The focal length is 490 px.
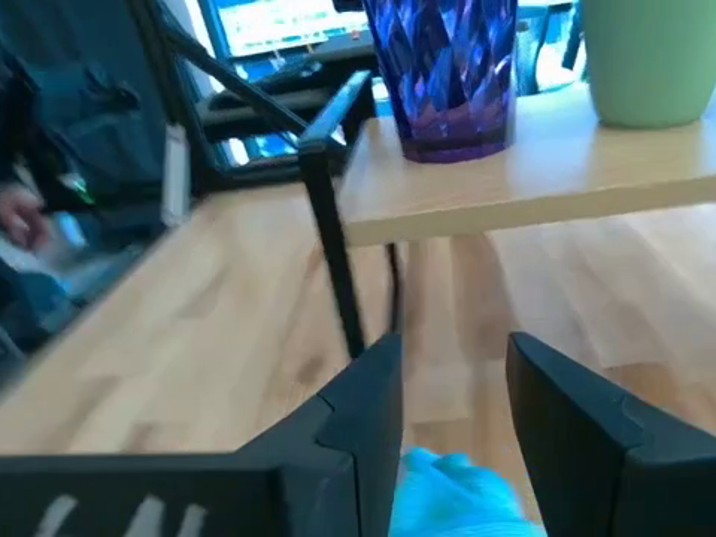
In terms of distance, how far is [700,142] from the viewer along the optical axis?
20.1 centimetres

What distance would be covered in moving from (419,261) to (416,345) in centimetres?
12.7

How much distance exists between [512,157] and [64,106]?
859mm

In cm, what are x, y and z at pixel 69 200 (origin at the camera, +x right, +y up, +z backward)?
(-46.6, 11.1, -84.4)

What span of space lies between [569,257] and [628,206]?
0.815 ft

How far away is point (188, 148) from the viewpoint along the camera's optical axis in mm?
760

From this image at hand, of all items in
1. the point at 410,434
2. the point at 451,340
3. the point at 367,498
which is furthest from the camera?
the point at 451,340

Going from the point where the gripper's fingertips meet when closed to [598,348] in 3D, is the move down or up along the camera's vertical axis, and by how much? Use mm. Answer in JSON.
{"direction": "down", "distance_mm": 35}

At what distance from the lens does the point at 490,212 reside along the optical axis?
188 mm

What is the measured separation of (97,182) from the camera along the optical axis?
88.0cm

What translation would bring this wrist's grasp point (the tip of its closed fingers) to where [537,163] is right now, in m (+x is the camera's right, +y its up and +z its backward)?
(0.060, 0.068, -0.109)

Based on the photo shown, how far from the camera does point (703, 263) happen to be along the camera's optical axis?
1.187ft

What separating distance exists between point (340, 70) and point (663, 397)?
949 mm

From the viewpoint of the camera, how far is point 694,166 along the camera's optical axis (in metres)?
0.180

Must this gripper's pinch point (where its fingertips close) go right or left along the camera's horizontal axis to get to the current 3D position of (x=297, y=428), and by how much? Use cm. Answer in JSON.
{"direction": "left", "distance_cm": 3.1}

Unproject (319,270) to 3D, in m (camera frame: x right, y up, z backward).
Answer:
(-0.036, -0.002, -0.495)

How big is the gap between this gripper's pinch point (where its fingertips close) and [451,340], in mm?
251

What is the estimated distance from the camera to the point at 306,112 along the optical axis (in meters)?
1.071

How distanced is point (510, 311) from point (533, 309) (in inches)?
0.67

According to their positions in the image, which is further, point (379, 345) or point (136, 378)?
point (136, 378)

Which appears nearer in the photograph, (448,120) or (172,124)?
(448,120)

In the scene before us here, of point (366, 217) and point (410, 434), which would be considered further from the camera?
point (410, 434)

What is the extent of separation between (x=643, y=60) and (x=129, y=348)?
0.431m

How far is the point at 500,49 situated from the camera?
220mm

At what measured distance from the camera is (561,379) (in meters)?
0.076

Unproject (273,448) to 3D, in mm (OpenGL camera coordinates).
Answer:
(-10, -21, -59)

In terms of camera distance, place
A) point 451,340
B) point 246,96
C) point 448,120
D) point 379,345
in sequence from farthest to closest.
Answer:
point 246,96, point 451,340, point 448,120, point 379,345
